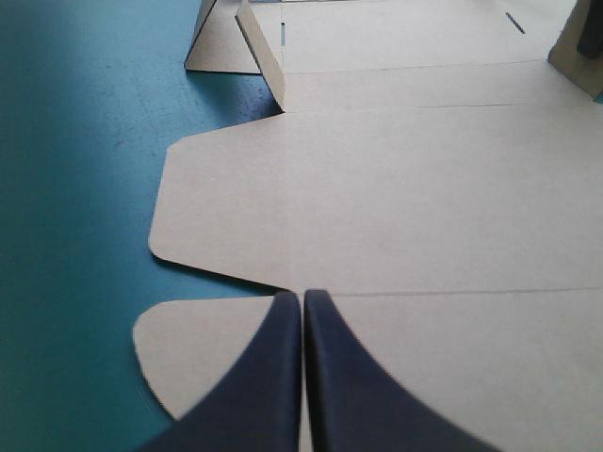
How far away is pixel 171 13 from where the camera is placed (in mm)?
592

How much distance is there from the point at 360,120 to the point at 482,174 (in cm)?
12.7

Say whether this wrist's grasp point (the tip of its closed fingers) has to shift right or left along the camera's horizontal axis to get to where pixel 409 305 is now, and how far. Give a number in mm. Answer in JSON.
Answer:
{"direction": "right", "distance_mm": 76}

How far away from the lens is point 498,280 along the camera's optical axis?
346 mm

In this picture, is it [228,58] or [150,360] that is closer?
[150,360]

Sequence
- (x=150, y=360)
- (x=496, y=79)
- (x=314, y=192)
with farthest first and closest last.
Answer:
(x=496, y=79), (x=314, y=192), (x=150, y=360)

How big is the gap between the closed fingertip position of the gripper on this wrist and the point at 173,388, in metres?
0.183

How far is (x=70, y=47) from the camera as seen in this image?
51.9 cm

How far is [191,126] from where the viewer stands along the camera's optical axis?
43.8 cm

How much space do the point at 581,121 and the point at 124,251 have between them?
1.533ft

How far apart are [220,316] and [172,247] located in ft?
0.223

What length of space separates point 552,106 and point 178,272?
0.432m

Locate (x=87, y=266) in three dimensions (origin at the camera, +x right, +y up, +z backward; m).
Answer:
(-0.144, -0.044, -0.321)

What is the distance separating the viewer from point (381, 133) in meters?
0.455

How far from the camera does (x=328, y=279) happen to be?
333 mm

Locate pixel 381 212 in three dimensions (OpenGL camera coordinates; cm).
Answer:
(6.9, -0.8, -38.3)

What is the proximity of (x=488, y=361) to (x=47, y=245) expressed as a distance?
0.307m

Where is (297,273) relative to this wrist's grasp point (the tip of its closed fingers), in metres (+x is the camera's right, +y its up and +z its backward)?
(-0.002, -0.019, -0.213)

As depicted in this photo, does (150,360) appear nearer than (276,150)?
Yes

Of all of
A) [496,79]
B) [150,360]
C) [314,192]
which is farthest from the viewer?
[496,79]

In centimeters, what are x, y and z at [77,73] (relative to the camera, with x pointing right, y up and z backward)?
(-22.6, 13.3, -48.3)

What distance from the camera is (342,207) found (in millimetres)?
382

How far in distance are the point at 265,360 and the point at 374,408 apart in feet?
0.076

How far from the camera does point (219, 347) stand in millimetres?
290

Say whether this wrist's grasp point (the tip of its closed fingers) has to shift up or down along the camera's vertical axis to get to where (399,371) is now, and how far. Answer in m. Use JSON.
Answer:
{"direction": "down", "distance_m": 0.072}

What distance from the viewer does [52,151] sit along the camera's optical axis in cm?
39.8
